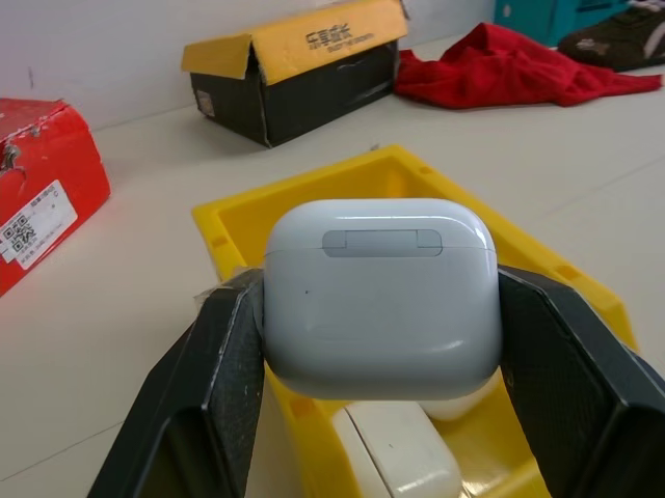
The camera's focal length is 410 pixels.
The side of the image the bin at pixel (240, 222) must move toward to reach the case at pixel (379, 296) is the right.
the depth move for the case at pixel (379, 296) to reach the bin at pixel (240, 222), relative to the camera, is farther
